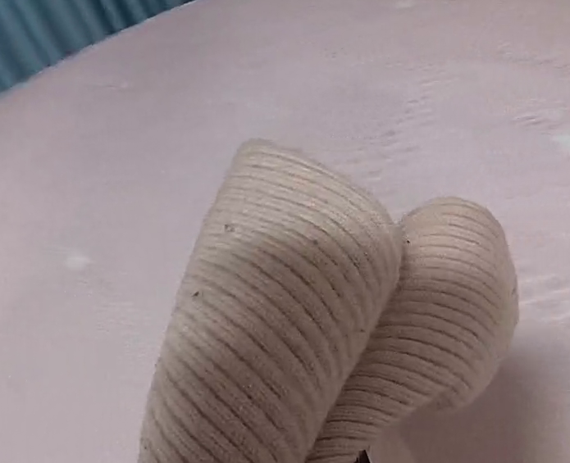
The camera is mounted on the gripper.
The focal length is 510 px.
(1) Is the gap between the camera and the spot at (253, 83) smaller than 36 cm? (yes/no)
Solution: No
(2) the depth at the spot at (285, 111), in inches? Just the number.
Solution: 24.9
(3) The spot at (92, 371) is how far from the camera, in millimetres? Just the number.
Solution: 395
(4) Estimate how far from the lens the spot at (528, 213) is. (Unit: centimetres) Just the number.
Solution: 38.7
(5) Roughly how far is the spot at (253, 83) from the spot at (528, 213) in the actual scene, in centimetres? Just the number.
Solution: 47.2
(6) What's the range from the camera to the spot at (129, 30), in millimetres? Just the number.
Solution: 1398
